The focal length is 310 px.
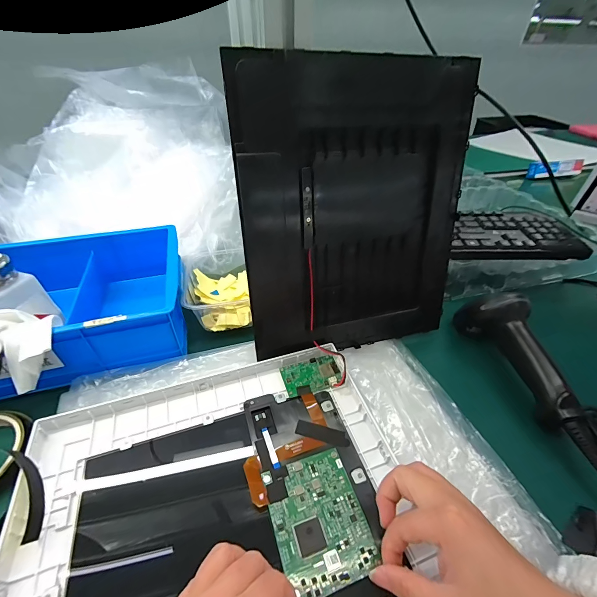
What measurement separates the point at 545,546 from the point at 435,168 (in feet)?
1.121

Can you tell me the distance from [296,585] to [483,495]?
17.1 cm

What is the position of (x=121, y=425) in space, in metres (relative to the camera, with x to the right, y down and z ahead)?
(-0.175, 0.125, 0.308)

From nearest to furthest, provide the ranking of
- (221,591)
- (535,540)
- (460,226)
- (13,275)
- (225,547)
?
1. (221,591)
2. (225,547)
3. (535,540)
4. (13,275)
5. (460,226)

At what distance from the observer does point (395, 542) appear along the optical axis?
20.7 cm

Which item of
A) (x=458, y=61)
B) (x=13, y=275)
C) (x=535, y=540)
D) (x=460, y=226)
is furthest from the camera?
(x=460, y=226)

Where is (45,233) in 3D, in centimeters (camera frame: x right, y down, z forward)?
(-42.3, -10.9, 52.1)

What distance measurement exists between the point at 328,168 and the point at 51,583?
0.387m

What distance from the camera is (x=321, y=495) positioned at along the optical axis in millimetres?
256

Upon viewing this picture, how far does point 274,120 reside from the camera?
25.8 cm

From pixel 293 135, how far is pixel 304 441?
0.902ft

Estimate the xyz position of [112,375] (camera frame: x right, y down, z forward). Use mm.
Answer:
(-203, 84, 341)

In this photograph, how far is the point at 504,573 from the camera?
0.170 m

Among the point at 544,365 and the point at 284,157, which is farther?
the point at 544,365

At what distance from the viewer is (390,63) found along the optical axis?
271 mm

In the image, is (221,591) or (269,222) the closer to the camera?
(221,591)

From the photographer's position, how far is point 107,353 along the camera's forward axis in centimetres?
34.3

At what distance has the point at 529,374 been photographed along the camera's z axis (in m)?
0.340

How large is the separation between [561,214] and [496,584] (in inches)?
24.72

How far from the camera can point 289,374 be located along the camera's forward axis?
13.78 inches

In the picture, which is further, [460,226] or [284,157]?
[460,226]

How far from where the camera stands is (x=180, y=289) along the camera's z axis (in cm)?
39.0

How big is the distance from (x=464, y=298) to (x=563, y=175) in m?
0.747
